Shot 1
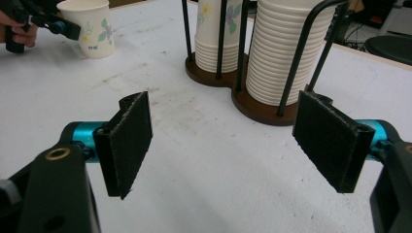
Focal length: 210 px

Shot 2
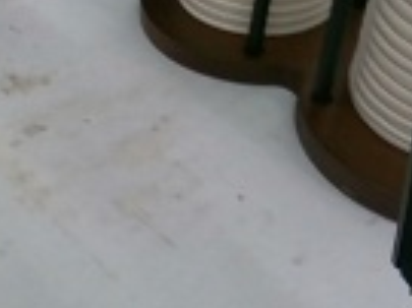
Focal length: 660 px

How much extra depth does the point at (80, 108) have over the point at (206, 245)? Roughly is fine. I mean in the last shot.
0.05 m
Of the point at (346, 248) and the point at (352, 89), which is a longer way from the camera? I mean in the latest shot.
the point at (352, 89)
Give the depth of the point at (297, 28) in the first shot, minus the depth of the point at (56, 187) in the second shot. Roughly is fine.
-0.04 m
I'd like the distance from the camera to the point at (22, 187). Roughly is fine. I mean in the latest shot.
0.22 m
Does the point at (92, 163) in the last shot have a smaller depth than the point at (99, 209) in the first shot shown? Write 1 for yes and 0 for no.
0
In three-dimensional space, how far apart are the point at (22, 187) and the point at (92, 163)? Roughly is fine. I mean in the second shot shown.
0.03 m
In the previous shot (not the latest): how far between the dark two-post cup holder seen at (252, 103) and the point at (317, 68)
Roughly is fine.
0.08 m
